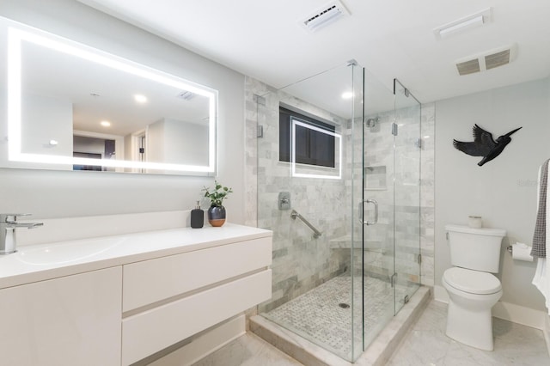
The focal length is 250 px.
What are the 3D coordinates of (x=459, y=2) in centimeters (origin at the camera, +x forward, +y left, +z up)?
(130, -98, 96)

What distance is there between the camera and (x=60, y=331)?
84 centimetres

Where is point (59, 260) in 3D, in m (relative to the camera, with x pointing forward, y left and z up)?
(1.02, 0.89, -0.32)

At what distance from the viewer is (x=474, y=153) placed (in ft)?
8.11

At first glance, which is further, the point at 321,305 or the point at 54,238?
the point at 321,305

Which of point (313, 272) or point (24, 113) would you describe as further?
point (313, 272)

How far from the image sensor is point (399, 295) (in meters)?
2.31

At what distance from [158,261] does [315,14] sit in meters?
1.53

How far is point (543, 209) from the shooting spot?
1.46m

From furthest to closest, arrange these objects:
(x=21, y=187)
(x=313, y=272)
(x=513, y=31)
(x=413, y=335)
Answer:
1. (x=313, y=272)
2. (x=413, y=335)
3. (x=513, y=31)
4. (x=21, y=187)

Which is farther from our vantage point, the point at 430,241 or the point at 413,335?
the point at 430,241

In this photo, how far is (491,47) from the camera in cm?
170

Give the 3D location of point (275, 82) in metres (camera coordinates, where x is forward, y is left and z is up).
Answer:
(2.27, 0.00, 0.93)

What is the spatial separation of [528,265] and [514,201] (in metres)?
0.58

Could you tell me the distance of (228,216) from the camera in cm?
197

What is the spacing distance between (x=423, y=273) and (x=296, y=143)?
2.07 meters

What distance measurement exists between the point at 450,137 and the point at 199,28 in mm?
2616

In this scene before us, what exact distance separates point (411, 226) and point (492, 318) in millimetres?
1058

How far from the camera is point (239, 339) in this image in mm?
1909

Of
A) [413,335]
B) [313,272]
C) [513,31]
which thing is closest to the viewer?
[513,31]

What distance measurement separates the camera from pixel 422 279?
276 centimetres

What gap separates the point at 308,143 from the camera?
2.37 meters

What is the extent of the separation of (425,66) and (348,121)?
82cm
